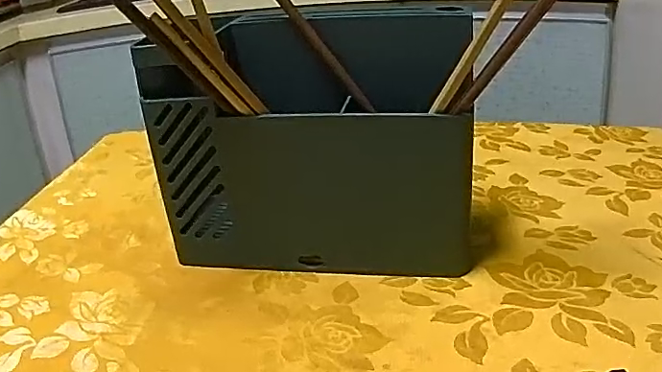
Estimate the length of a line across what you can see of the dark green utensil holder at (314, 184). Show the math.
Actual span ≈ 15.2 cm
Opposite edges: (302, 40), (304, 271)
Span in the image = sqrt((304 - 302)^2 + (271 - 40)^2) = 231 px
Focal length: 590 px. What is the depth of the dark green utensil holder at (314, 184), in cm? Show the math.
Depth = focal length * actual span / span in the image = 590 * 15.2 / 231 = 38.8 cm
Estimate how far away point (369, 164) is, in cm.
35.1
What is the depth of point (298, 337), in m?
0.341
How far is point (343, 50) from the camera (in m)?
0.360
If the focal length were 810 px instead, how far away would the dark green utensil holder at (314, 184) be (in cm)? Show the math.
Depth = focal length * actual span / span in the image = 810 * 15.2 / 231 = 53.3 cm
